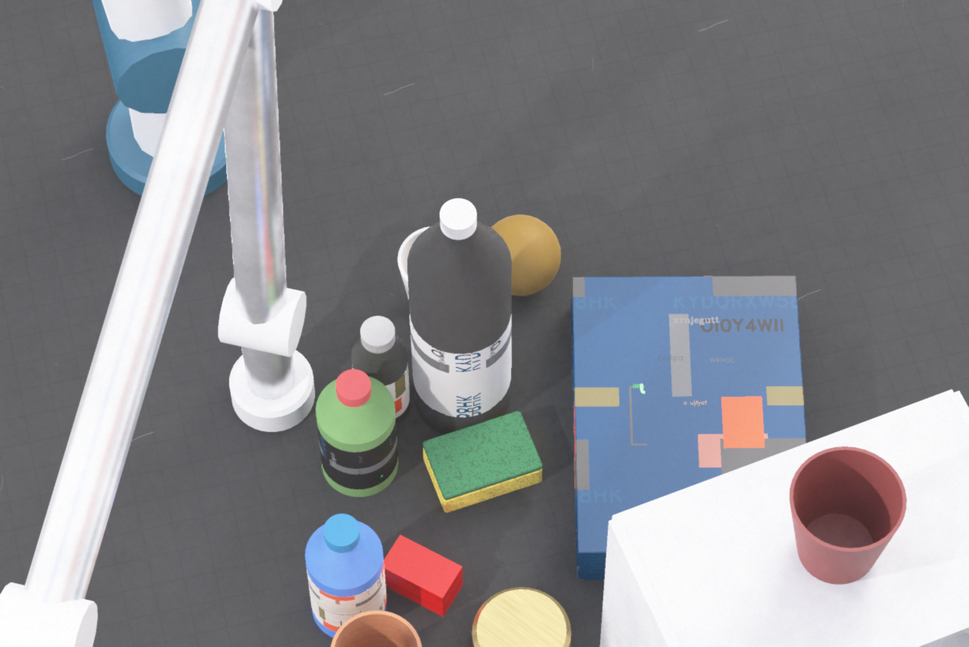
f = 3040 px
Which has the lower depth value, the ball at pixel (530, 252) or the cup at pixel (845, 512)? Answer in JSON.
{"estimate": "cup"}
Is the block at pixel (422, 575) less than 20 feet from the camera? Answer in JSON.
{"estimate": true}
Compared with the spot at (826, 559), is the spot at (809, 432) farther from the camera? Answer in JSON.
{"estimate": true}
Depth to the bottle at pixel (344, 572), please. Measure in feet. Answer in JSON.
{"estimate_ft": 8.3}
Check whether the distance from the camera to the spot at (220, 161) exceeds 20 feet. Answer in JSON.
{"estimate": false}
